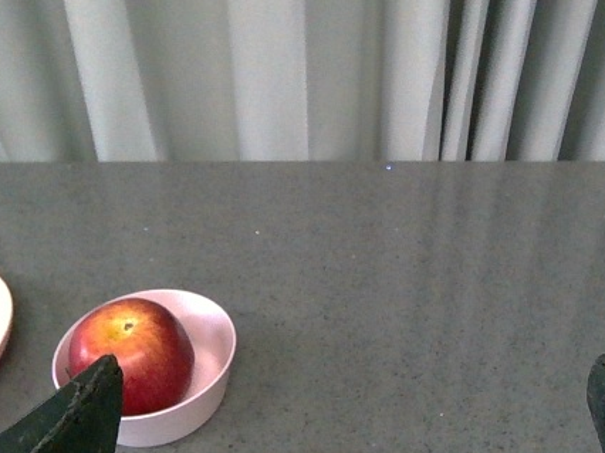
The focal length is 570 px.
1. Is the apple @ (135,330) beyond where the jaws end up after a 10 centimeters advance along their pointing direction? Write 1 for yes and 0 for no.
1
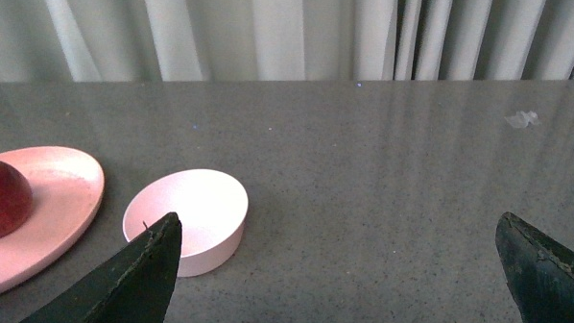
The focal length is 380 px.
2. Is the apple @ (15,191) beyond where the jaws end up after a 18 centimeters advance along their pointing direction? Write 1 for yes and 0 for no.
1
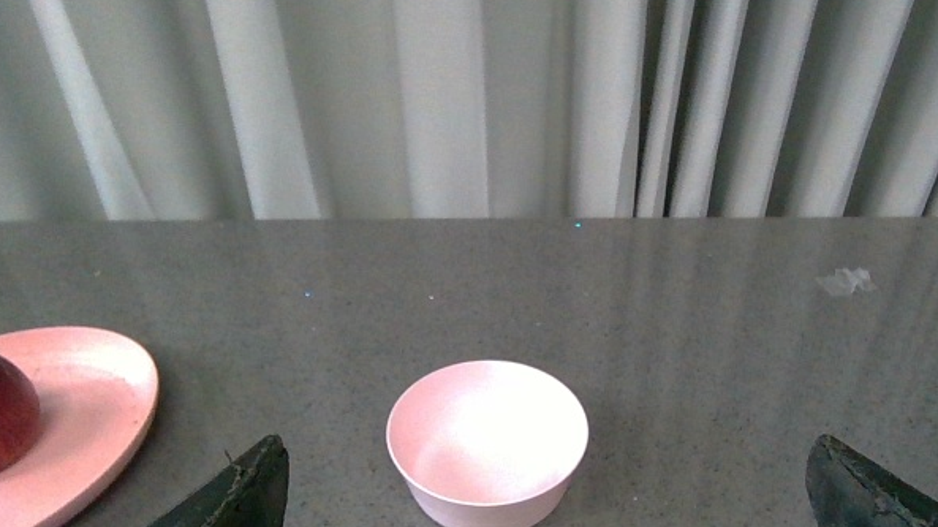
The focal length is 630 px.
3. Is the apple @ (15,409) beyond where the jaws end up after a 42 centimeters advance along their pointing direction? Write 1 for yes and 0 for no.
0
